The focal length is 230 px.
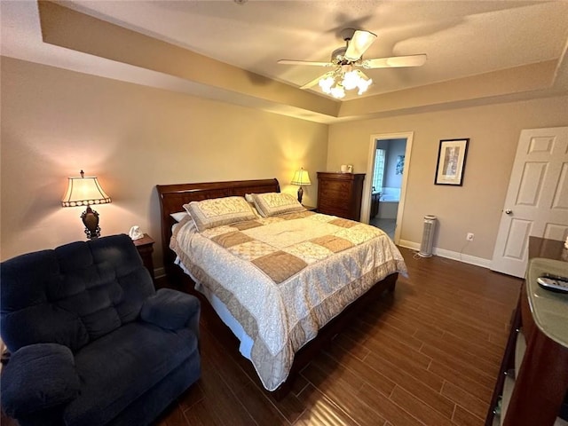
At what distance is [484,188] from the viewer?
3492 millimetres

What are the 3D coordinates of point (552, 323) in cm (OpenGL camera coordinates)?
(85, -35, -74)

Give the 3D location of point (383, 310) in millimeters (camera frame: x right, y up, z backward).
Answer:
(1071, -1043, -2494)

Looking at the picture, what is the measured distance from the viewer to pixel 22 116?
2.01m

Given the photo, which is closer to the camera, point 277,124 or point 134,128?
point 134,128

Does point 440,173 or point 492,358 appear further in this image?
point 440,173

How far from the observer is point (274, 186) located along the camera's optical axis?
416 cm

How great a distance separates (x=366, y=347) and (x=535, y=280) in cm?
130

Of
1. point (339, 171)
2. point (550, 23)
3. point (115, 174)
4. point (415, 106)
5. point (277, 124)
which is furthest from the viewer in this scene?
point (339, 171)

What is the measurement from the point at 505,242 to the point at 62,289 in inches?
194

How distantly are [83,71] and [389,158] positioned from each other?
24.7 ft

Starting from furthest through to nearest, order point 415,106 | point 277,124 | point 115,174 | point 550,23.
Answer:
point 277,124, point 415,106, point 115,174, point 550,23

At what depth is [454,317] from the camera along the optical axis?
2.40 meters

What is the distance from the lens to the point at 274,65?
275 cm

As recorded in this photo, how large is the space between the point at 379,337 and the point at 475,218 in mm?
2796

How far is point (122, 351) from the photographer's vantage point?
4.28 ft

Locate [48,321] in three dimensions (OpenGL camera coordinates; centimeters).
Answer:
(-132, -61, -130)

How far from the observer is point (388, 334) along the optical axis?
84.3 inches

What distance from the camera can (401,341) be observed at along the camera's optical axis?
2059 millimetres

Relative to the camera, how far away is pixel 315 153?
4.99 m

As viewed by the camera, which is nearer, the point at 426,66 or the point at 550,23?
the point at 550,23

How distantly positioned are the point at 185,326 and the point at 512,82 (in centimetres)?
416

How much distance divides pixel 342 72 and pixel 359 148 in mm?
2815
